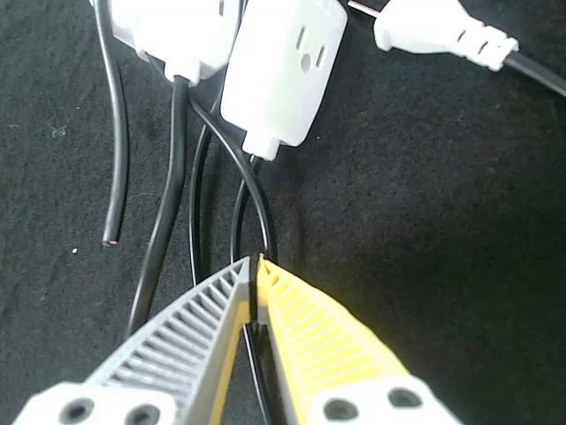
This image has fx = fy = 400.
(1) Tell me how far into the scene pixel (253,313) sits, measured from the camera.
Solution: Around 12.1 centimeters.
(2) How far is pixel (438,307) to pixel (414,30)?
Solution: Looks like 8.5 centimeters.
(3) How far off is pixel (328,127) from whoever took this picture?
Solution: Approximately 14.0 centimeters.
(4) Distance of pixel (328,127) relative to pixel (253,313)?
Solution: Close to 6.8 centimeters.
